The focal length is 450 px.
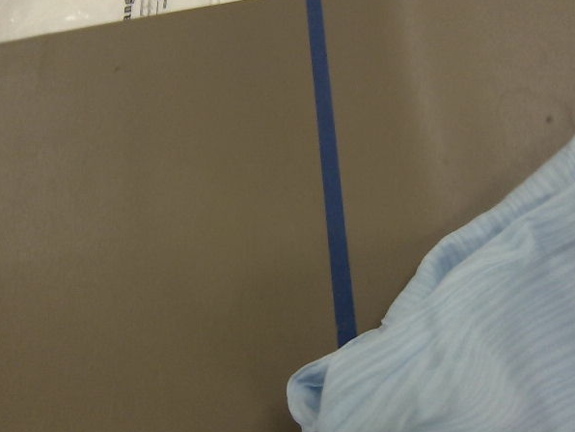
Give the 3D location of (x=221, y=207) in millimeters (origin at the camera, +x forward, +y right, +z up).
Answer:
(263, -39, 5)

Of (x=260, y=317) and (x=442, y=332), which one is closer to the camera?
(x=442, y=332)

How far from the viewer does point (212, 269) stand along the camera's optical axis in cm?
25.1

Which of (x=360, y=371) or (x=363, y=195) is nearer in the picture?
(x=360, y=371)

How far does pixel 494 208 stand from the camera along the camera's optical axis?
0.232 meters

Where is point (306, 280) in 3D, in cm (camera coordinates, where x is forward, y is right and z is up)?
(24.0, 1.0, -3.5)

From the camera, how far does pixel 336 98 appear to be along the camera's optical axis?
274 millimetres

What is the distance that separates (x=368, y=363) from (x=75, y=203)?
0.651 feet

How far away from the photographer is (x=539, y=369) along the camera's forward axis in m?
0.203

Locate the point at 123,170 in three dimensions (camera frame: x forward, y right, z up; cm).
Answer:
(28.1, -10.2, 2.8)

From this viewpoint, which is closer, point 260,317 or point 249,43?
point 260,317

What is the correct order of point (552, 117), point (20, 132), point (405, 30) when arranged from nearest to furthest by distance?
point (552, 117), point (405, 30), point (20, 132)

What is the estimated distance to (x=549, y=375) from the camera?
0.664 ft

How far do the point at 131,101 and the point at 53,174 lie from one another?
0.068 m

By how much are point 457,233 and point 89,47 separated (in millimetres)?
275

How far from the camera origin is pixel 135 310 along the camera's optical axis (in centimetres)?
24.9

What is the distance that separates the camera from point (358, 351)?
210mm

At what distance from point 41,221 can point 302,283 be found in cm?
16.7

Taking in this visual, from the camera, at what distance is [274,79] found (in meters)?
0.286

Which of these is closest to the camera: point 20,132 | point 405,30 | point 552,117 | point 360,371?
point 360,371

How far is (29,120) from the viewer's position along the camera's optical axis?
0.305m

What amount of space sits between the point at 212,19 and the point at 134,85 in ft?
0.229

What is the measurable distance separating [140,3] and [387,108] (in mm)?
313
